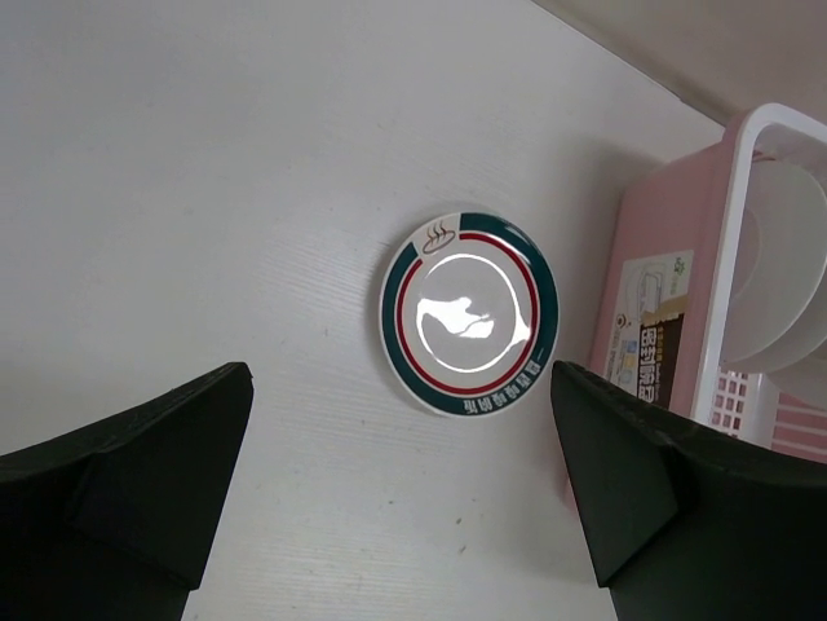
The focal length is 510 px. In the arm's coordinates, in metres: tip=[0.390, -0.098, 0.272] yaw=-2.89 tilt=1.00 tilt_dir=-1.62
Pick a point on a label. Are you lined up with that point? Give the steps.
Label: pixel (653, 330)
Going straight down, the gripper lands at: (268, 353)
Offset right in the picture: about 0.312 m
Offset up in the picture: about 0.015 m
Picture right, in the arm's axes = (cos(yaw), sin(yaw)) = (cos(-2.89), sin(-2.89)) = (-0.969, -0.249)
Picture up, in the arm's axes = (-sin(yaw), cos(yaw)) = (0.249, -0.969)
Move = offset right * picture right + offset up * picture up = 0.312 * (-0.969, -0.249) + 0.015 * (0.249, -0.969) = (-0.299, -0.092) m
New position = tip + move = (0.390, -0.098) + (-0.299, -0.092) = (0.091, -0.190) m
Length of the move = sqrt((-0.299)^2 + (-0.092)^2) = 0.313 m
Lined up (within 0.02 m)? 0.313 >= 0.02, so no
